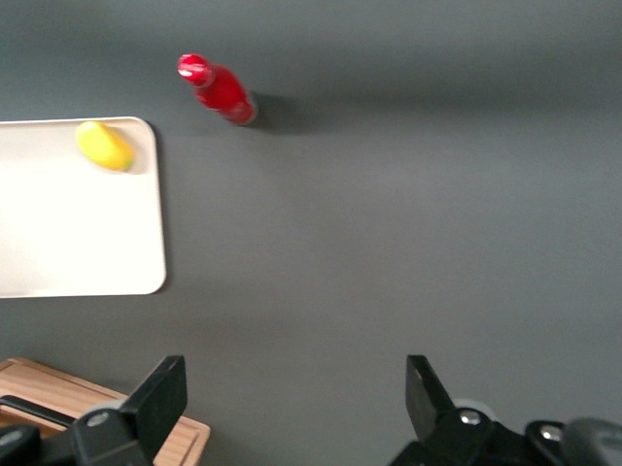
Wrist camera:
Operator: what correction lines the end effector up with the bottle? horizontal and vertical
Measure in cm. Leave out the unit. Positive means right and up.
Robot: -10.0, +18.0
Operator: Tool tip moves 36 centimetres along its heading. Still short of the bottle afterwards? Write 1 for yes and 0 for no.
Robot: 0
